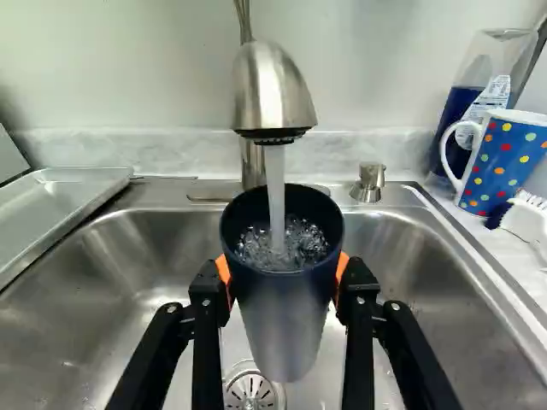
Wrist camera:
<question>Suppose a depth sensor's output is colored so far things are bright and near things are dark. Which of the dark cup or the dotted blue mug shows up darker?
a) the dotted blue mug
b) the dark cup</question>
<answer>b) the dark cup</answer>
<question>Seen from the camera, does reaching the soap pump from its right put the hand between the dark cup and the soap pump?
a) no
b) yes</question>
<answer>a) no</answer>
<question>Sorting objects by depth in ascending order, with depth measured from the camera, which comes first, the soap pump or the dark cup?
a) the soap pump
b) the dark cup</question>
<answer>b) the dark cup</answer>
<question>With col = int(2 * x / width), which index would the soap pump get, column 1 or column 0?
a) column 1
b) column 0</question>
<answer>a) column 1</answer>
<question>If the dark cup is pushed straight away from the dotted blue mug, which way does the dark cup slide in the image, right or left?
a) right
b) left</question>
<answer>b) left</answer>
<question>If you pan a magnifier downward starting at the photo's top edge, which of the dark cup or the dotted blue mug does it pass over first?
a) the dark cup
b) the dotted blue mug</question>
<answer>b) the dotted blue mug</answer>
